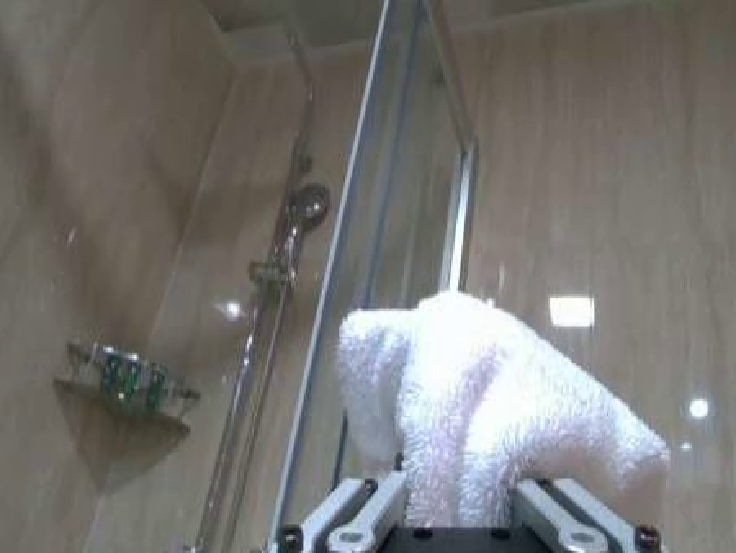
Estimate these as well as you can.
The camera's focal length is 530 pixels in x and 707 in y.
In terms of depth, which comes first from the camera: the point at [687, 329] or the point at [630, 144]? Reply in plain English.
Looks like the point at [687, 329].
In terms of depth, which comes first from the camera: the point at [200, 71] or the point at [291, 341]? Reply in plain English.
Looks like the point at [291, 341].
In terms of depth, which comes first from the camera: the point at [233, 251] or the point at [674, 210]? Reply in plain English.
Looks like the point at [674, 210].
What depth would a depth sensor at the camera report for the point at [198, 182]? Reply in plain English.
The camera is 173 centimeters from the point at [198, 182].
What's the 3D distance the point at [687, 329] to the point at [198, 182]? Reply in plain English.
I'd say 141 centimeters.
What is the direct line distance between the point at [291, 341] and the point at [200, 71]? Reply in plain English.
It's about 80 centimeters.
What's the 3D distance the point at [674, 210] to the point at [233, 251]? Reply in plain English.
About 116 centimeters, straight-line.
